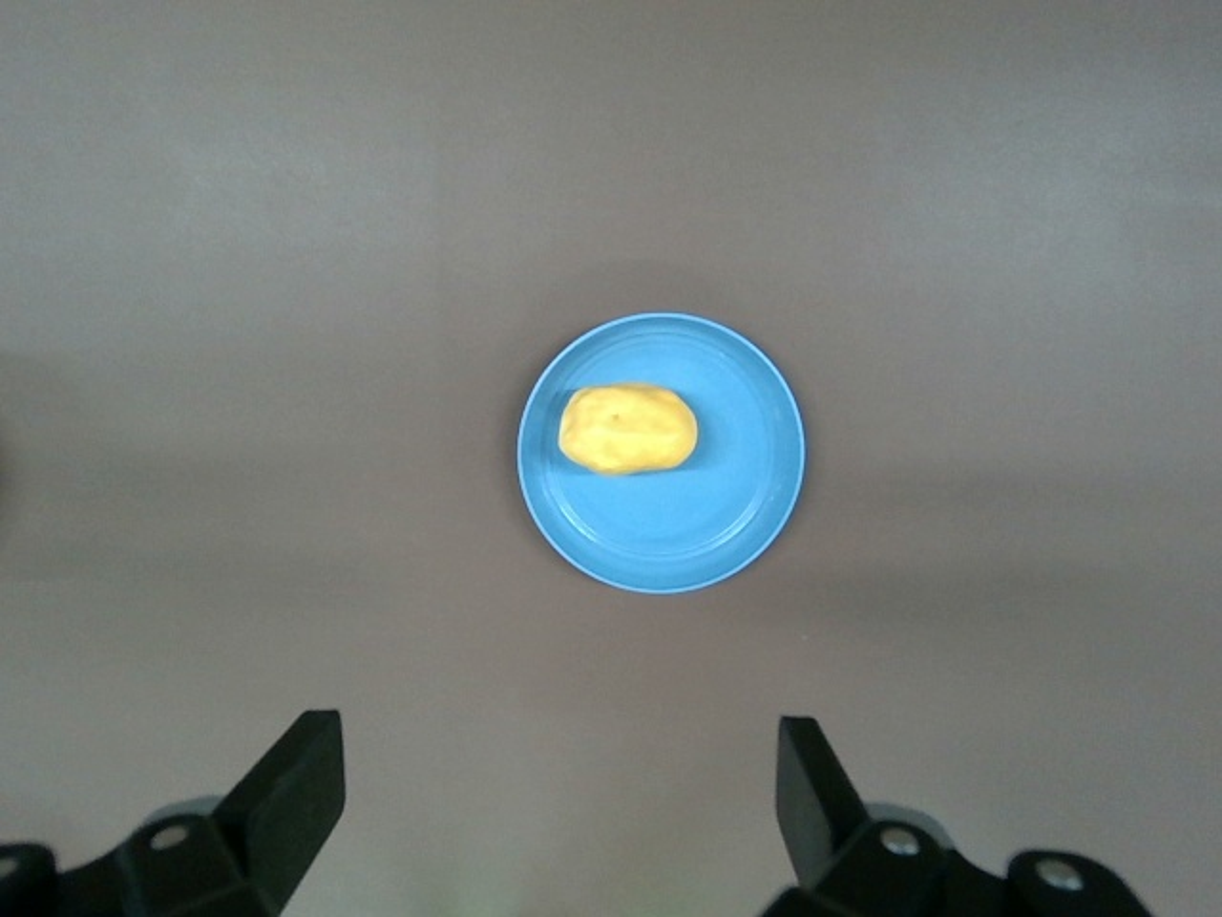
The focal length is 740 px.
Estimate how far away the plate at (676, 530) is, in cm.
51.7
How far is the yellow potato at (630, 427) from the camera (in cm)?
48.4
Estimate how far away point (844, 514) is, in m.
0.54
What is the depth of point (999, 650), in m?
0.56
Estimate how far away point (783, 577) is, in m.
0.56
